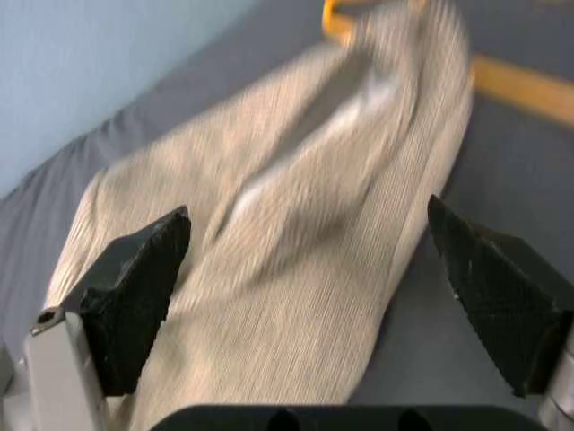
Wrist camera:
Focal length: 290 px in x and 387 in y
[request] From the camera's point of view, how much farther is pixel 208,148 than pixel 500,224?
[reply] 9.2 cm
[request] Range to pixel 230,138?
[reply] 28.3 cm
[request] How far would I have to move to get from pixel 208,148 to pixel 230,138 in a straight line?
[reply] 2.5 cm
